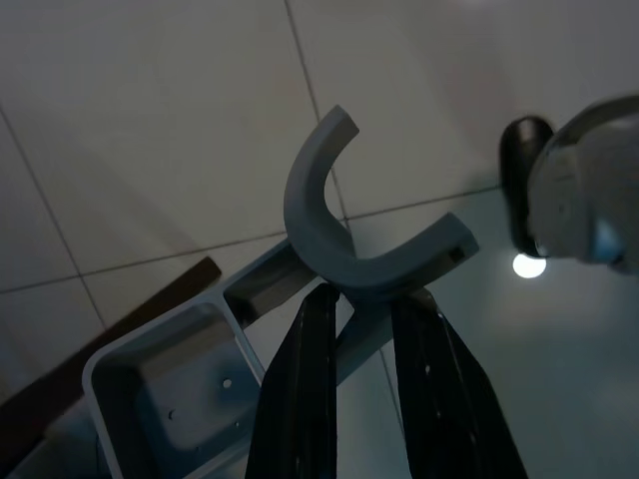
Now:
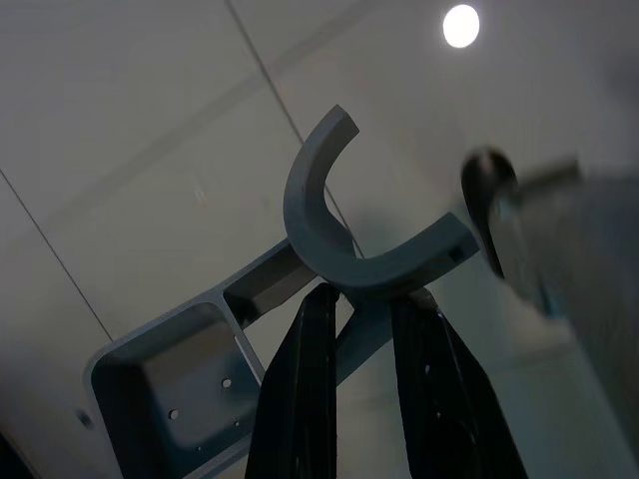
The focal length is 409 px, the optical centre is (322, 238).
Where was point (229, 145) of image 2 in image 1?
out of view
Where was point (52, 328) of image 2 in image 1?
out of view
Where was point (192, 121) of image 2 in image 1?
out of view
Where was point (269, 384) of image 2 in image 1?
on the gripper
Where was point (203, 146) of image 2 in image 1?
out of view
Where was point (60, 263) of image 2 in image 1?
out of view
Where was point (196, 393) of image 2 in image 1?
moved
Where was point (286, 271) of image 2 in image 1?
on the gripper
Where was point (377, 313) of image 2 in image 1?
on the gripper
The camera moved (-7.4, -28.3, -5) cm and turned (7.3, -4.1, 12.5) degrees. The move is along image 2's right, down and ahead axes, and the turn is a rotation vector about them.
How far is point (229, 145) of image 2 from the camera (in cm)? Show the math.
Same point in image 1: out of view, so can't triangulate
Depth ~ 64.0 cm
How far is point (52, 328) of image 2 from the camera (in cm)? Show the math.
Same point in image 1: out of view, so can't triangulate
Depth ~ 83.0 cm
